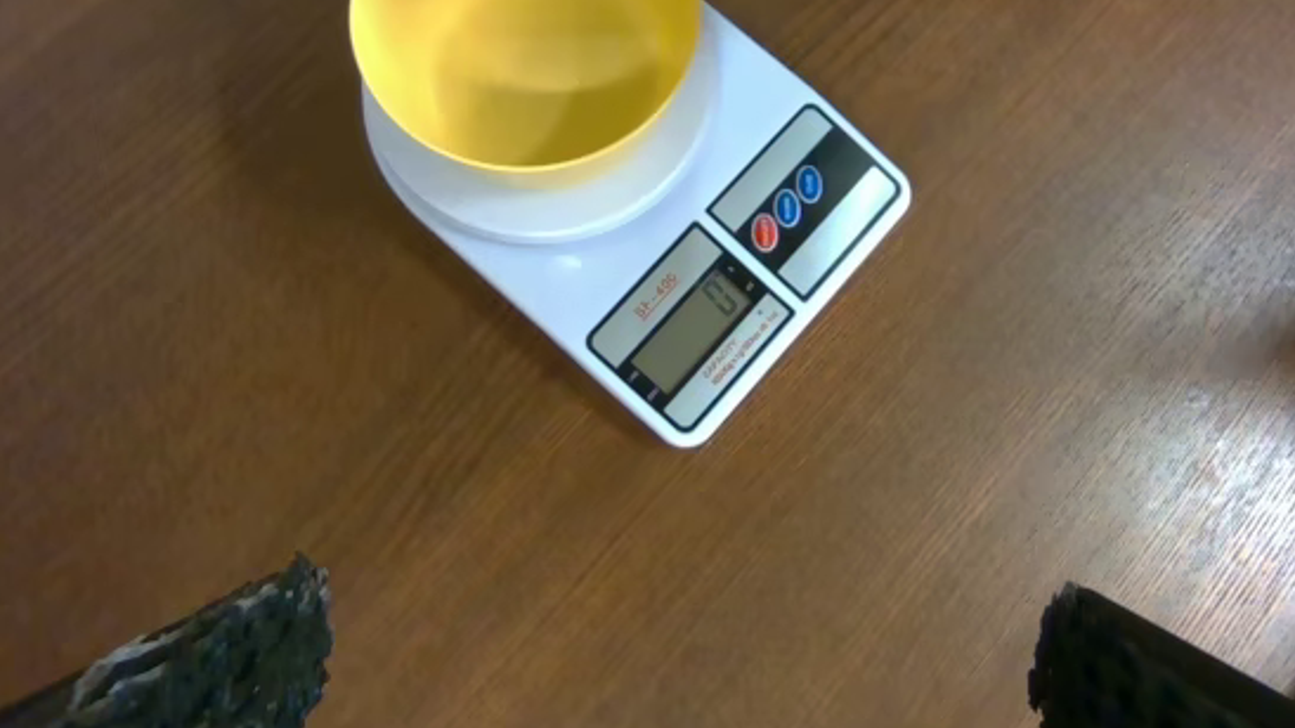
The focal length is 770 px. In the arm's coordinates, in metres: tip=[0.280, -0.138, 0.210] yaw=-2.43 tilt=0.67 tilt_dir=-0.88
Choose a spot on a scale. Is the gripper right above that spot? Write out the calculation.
Scale: at (695, 313)
Going straight down, the gripper lands at: (682, 552)
Error right in the image ≈ 0.004 m
Error up in the image ≈ 0.094 m
Image right, in the arm's axes = (cos(yaw), sin(yaw)) = (cos(-2.43), sin(-2.43)) = (-0.757, -0.653)
Image up, in the arm's axes = (-sin(yaw), cos(yaw)) = (0.653, -0.757)
Move = error right * image right + error up * image up = 0.004 * (-0.757, -0.653) + 0.094 * (0.653, -0.757) = (0.058, -0.074) m
Goal = tip + move = (0.280, -0.138) + (0.058, -0.074) = (0.338, -0.212) m
Distance to move = sqrt(0.058^2 + (-0.074)^2) = 0.094 m
Lined up (within 0.02 m)? 0.094 >= 0.02, so no
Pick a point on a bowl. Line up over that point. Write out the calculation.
Bowl: at (525, 43)
Going straight down, the gripper lands at: (682, 552)
Error right in the image ≈ -0.065 m
Error up in the image ≈ 0.196 m
Image right, in the arm's axes = (cos(yaw), sin(yaw)) = (cos(-2.43), sin(-2.43)) = (-0.757, -0.653)
Image up, in the arm's axes = (-sin(yaw), cos(yaw)) = (0.653, -0.757)
Move = error right * image right + error up * image up = -0.065 * (-0.757, -0.653) + 0.196 * (0.653, -0.757) = (0.177, -0.106) m
Goal = tip + move = (0.280, -0.138) + (0.177, -0.106) = (0.457, -0.244) m
Distance to move = sqrt(0.177^2 + (-0.106)^2) = 0.206 m
Already lined up (within 0.02 m)? 0.206 >= 0.02, so no
